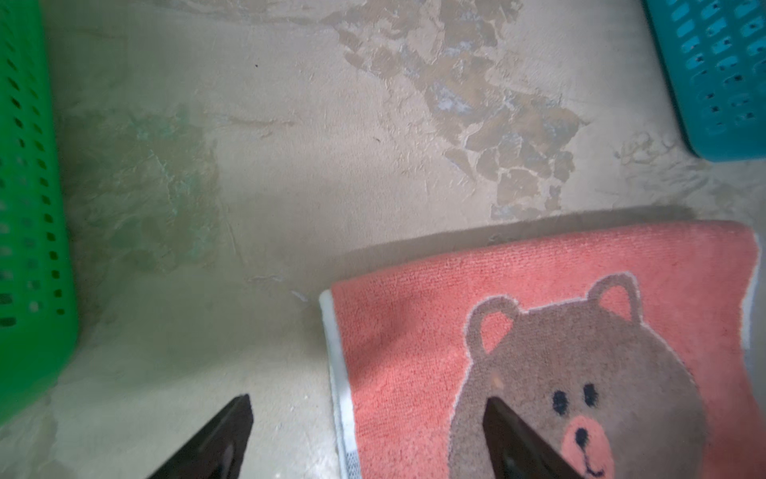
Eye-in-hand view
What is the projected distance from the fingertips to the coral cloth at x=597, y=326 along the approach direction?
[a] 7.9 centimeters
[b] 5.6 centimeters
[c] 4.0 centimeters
b
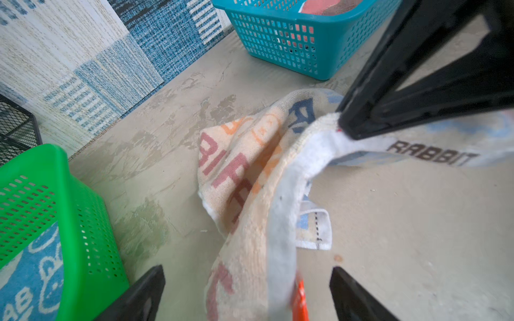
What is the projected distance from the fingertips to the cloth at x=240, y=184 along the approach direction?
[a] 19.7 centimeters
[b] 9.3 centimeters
b
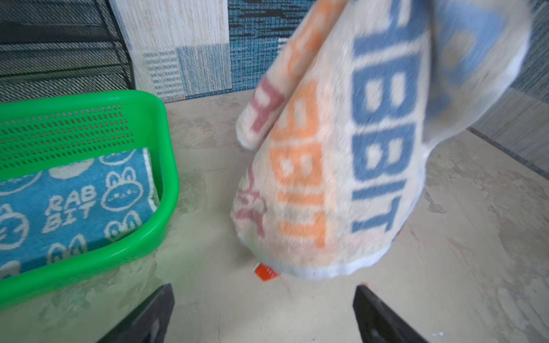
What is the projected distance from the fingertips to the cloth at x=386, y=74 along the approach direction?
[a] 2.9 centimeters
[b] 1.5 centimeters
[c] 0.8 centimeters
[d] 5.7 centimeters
d
